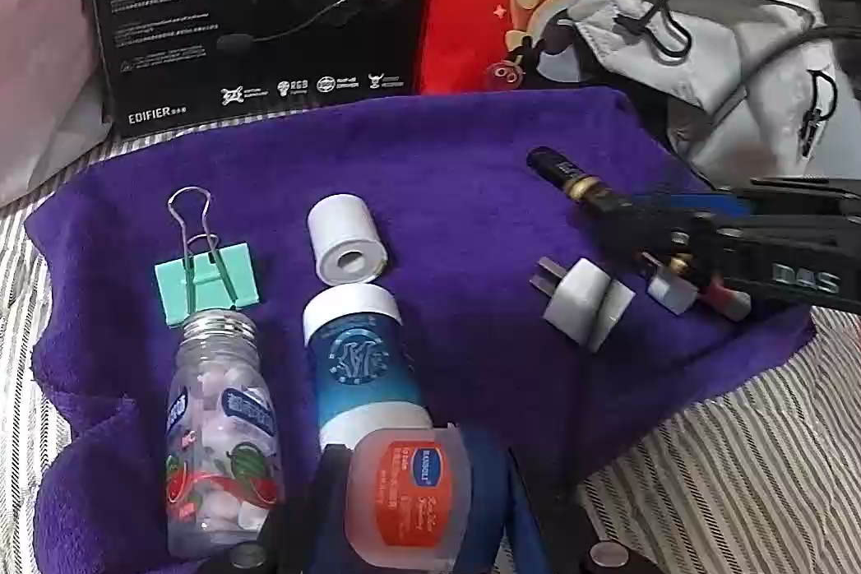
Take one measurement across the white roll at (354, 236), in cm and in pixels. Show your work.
True size ≈ 2.9 cm
Endpoints: (311, 246), (378, 232)
Apparent size = sqrt((378 - 311)^2 + (246 - 232)^2) = 68 px
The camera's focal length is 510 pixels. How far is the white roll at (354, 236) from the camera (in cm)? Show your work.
Depth = focal length * true size / apparent size = 510 * 2.9 / 68 = 21.8 cm
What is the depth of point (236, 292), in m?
0.200
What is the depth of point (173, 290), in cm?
18.9
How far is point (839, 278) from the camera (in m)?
0.111
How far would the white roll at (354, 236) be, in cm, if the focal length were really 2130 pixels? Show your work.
Depth = focal length * true size / apparent size = 2130 * 2.9 / 68 = 90.8 cm
